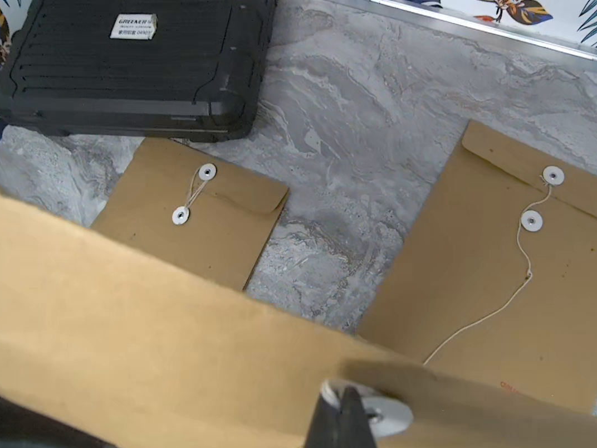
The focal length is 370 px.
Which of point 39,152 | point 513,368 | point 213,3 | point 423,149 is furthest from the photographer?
point 39,152

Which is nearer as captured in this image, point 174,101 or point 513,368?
point 513,368

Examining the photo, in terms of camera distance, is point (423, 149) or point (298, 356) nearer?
point (298, 356)

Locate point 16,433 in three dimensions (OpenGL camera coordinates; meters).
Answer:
(-0.098, -0.068, -0.151)

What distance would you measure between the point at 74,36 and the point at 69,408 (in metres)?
0.565

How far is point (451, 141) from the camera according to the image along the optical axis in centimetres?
47.2

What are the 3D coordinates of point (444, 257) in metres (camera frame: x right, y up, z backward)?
(0.176, -0.036, -0.432)

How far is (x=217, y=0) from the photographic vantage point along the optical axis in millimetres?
523

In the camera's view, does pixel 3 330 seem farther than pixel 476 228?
No

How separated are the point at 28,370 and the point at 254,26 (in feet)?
1.607

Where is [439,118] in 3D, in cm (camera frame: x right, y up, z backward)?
(19.4, 13.6, -48.4)

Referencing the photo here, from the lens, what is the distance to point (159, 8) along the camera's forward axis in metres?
0.543

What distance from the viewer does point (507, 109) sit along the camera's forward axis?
0.466 meters

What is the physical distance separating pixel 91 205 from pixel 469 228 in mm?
511

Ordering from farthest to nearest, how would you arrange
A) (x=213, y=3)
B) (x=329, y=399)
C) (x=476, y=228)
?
(x=213, y=3), (x=476, y=228), (x=329, y=399)

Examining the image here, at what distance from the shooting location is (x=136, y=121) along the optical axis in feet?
1.720

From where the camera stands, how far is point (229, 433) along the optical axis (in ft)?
0.465

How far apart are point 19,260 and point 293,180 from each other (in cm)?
42.1

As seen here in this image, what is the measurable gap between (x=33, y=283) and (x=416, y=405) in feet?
0.345

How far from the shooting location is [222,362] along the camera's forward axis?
4.34 inches

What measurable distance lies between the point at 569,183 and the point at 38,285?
0.514 m

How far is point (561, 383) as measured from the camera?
1.217 ft

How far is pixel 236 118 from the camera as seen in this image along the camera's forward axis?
1.609 ft
